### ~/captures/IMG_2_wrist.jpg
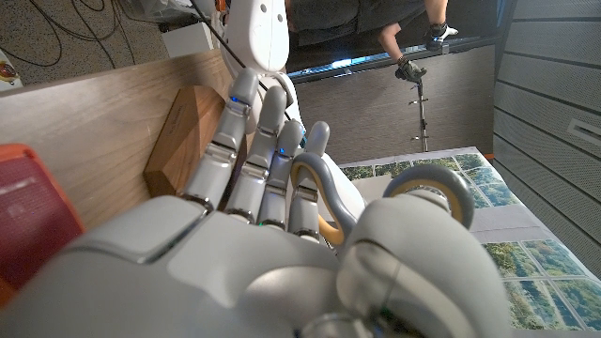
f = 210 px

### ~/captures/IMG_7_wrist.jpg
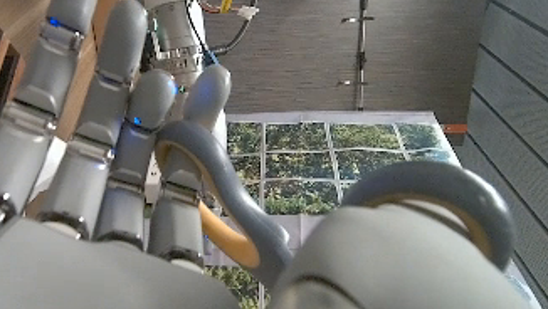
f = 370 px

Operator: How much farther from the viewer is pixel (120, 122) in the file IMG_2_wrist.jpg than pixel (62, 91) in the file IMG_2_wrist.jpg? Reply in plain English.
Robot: The depth offset of pixel (120, 122) in the file IMG_2_wrist.jpg relative to pixel (62, 91) in the file IMG_2_wrist.jpg is 4 cm.
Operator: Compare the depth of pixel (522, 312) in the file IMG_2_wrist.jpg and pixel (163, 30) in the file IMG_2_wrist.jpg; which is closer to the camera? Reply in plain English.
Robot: Between pixel (522, 312) in the file IMG_2_wrist.jpg and pixel (163, 30) in the file IMG_2_wrist.jpg, the one more in the foreground is pixel (522, 312) in the file IMG_2_wrist.jpg.
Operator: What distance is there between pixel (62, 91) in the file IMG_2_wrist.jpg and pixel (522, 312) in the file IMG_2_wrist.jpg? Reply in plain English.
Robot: Taking depth into account, pixel (62, 91) in the file IMG_2_wrist.jpg and pixel (522, 312) in the file IMG_2_wrist.jpg are 90 cm apart.
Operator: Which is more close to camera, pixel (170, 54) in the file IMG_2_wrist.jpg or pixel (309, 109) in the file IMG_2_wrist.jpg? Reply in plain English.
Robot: Of pixel (170, 54) in the file IMG_2_wrist.jpg and pixel (309, 109) in the file IMG_2_wrist.jpg, nearest the camera position is pixel (170, 54) in the file IMG_2_wrist.jpg.
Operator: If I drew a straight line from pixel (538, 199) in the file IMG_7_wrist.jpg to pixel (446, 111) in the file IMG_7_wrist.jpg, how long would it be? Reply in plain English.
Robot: Measured point to point, pixel (538, 199) in the file IMG_7_wrist.jpg and pixel (446, 111) in the file IMG_7_wrist.jpg are 59 cm apart.
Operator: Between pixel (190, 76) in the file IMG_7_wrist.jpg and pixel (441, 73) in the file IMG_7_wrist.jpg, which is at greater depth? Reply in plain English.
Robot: When pixel (190, 76) in the file IMG_7_wrist.jpg and pixel (441, 73) in the file IMG_7_wrist.jpg are compared by camera distance, the farther is pixel (441, 73) in the file IMG_7_wrist.jpg.
